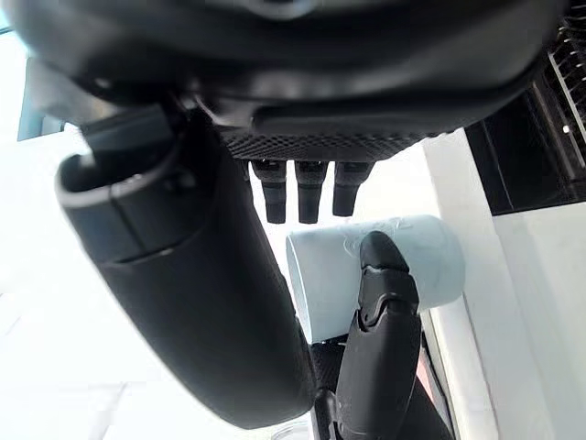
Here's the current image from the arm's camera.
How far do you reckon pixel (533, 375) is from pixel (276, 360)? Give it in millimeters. 215 millimeters.
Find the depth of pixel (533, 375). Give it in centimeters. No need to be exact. 19 centimeters.
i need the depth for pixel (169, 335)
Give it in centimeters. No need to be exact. 6 centimeters.
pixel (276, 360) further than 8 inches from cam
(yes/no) No.
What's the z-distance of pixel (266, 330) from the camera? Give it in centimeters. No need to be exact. 7 centimeters.
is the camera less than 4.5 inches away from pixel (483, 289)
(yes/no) No.
